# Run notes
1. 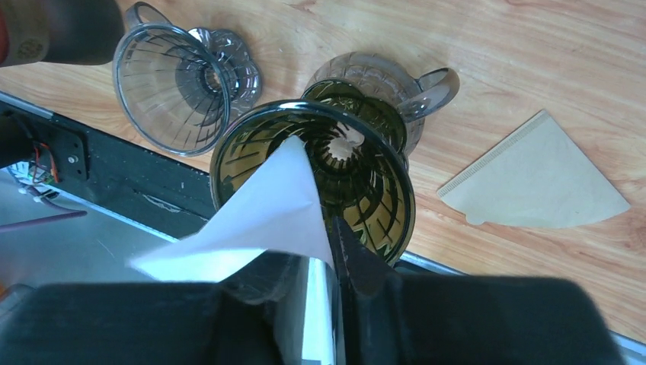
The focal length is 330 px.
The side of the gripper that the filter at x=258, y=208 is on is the left.
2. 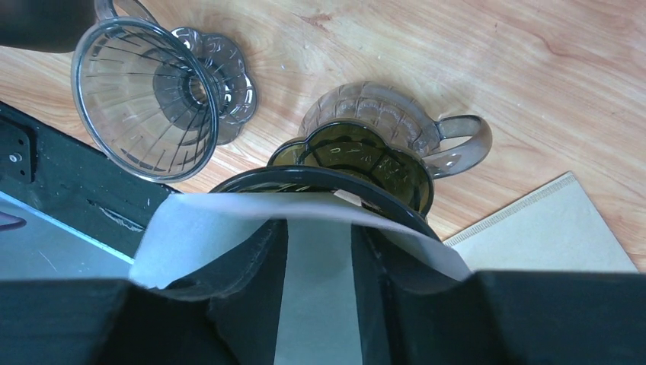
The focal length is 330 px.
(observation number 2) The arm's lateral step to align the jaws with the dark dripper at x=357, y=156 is 25 millimeters right.
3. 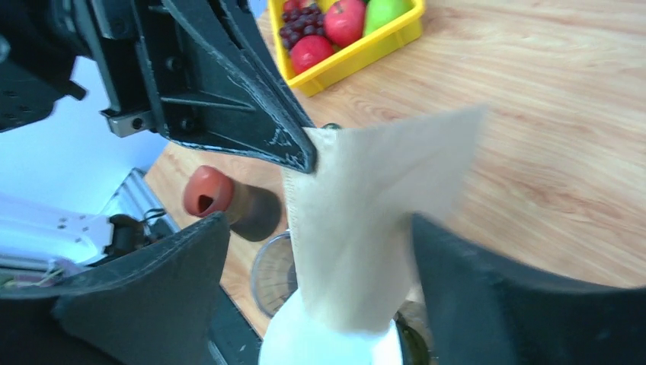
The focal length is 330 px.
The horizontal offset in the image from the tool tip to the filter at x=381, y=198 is 32 millimeters right.
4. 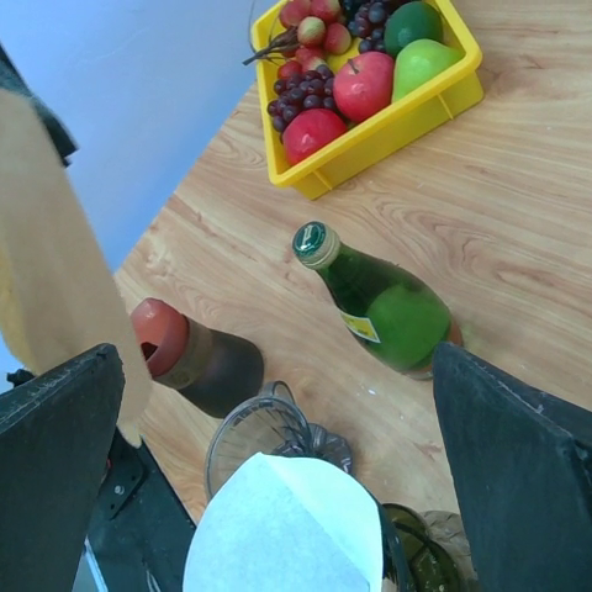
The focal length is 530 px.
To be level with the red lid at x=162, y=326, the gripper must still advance 206 millimeters.
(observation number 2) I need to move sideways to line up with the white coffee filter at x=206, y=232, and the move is 28 millimeters left.
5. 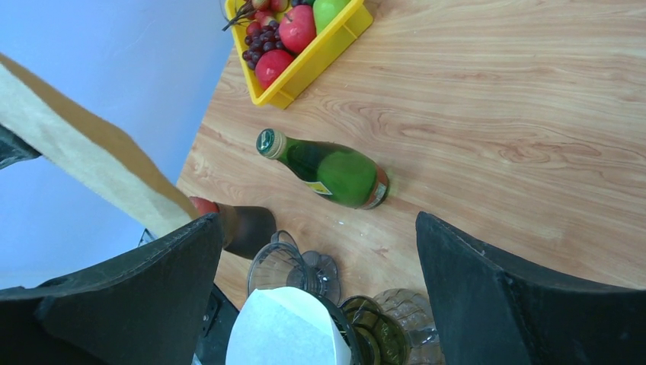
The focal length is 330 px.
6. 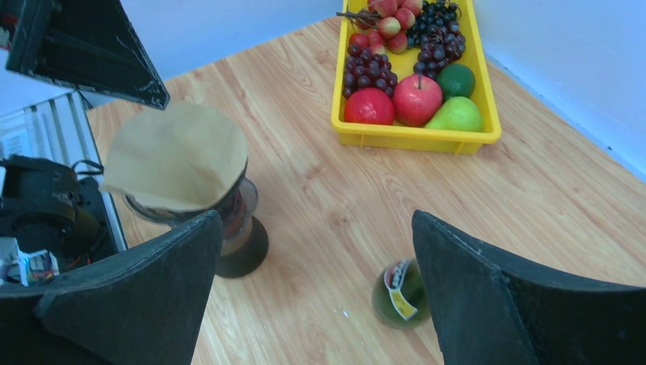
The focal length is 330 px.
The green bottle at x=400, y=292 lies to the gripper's right.
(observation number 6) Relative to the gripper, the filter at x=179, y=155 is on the left.
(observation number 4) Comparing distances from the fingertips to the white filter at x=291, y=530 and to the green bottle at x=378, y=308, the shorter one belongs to the white filter.
